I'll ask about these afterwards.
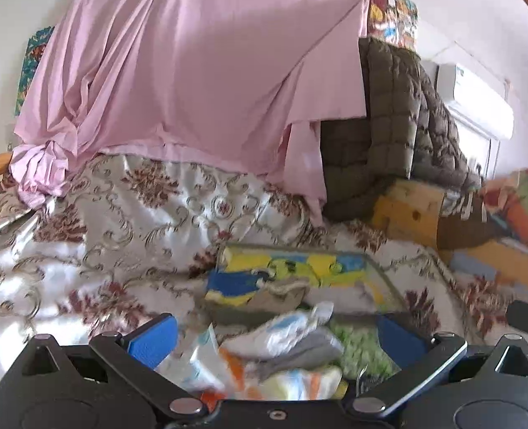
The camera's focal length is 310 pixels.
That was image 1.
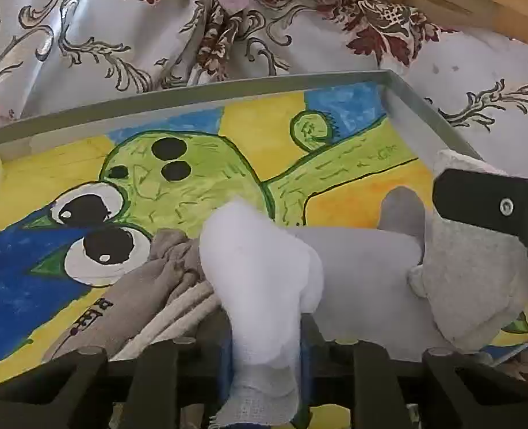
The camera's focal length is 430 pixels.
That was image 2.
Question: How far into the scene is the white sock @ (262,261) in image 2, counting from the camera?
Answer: 14 cm

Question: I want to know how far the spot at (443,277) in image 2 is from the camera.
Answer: 17 cm

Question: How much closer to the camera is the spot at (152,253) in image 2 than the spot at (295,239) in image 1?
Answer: 60 cm

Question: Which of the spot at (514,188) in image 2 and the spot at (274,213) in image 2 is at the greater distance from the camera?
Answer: the spot at (274,213) in image 2

